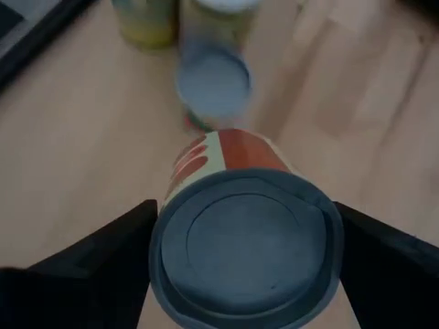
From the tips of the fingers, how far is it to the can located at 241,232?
1.6 cm.
